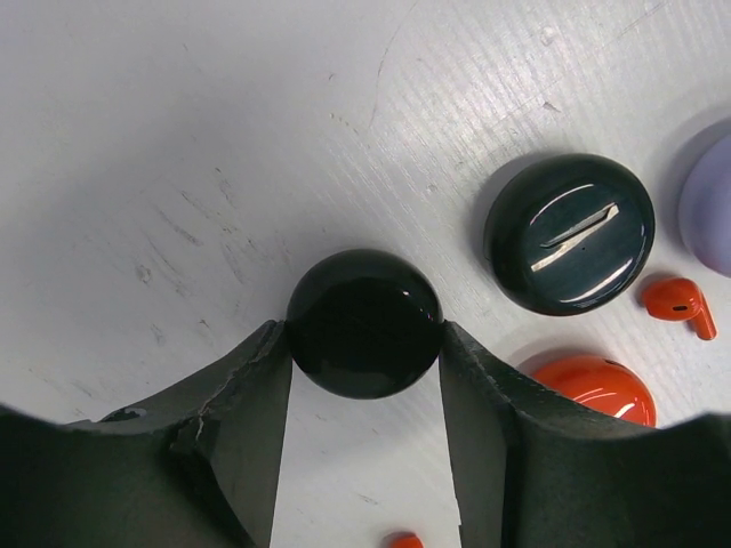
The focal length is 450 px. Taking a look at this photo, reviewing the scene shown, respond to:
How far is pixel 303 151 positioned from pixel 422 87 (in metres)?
0.038

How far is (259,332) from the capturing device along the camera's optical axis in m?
0.131

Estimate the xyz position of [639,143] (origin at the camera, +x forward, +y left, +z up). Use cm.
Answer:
(13.4, -8.3, 4.1)

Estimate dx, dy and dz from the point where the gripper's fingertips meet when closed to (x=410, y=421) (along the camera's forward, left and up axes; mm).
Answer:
(17, -16, -35)

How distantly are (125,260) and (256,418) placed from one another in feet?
0.241

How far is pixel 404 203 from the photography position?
5.41 inches

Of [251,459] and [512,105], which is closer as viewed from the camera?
[251,459]

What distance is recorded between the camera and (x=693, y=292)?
5.64 inches

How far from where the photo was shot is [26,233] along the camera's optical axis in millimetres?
135

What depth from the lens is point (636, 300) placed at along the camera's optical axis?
153 mm

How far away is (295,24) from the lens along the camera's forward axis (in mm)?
119

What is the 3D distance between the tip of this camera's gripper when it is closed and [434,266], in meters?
0.031

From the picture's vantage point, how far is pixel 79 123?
0.410ft

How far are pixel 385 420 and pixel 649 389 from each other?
0.100 meters

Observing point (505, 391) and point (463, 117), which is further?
point (463, 117)

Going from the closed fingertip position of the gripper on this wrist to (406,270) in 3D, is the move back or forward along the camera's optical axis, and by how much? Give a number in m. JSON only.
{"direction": "back", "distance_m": 0.018}

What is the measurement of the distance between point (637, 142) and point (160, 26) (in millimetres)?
140

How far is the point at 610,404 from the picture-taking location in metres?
0.146

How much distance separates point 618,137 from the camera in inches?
5.25

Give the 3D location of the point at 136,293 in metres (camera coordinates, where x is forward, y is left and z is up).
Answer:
(0.143, 0.074, -0.005)

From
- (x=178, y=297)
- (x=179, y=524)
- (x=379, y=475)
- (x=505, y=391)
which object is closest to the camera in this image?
(x=179, y=524)

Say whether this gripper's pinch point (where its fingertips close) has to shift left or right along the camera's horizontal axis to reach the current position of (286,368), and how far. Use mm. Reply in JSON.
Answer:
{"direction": "left", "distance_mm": 24}

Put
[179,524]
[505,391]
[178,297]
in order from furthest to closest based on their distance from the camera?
1. [178,297]
2. [505,391]
3. [179,524]

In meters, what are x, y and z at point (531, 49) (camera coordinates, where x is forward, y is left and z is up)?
(0.124, -0.046, 0.064)

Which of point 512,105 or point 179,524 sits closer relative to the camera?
point 179,524

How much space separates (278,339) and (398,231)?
0.162 ft

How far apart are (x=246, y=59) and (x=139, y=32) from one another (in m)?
0.028
